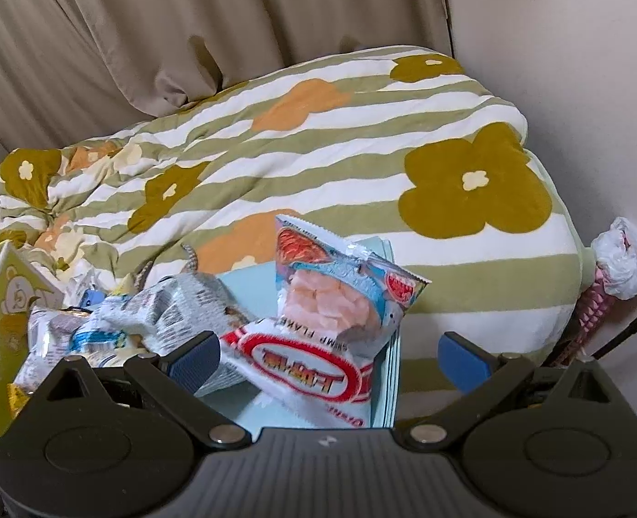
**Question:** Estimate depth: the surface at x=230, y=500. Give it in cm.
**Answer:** Roughly 4.1 cm.

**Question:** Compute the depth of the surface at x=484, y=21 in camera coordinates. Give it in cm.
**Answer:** The depth is 73.3 cm.

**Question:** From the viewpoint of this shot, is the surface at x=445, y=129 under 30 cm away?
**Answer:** No.

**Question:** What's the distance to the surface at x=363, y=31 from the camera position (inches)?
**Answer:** That's 41.1 in.

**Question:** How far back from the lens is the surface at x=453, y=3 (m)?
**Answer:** 0.862 m, roughly.

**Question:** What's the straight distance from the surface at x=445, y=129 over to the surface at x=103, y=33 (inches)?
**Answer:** Just about 46.2 in.

